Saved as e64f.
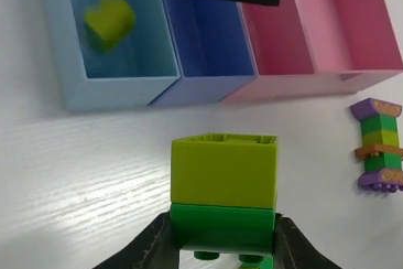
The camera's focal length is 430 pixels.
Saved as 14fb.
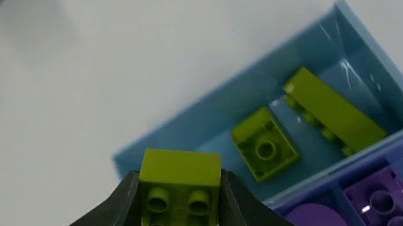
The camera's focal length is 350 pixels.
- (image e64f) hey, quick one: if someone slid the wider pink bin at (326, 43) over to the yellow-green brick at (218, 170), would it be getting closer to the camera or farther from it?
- Closer
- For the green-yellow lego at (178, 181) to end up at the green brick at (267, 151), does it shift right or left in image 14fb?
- Right
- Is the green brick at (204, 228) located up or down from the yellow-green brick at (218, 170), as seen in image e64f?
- Down
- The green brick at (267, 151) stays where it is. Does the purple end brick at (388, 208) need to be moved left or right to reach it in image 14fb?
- Left
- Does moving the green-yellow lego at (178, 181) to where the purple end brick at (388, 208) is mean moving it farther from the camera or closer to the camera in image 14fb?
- Farther
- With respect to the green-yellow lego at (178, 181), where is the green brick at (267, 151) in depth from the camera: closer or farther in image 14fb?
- Farther
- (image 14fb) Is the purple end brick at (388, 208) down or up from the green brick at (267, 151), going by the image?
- Down
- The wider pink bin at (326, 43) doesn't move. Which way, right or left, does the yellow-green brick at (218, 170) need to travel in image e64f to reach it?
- Right
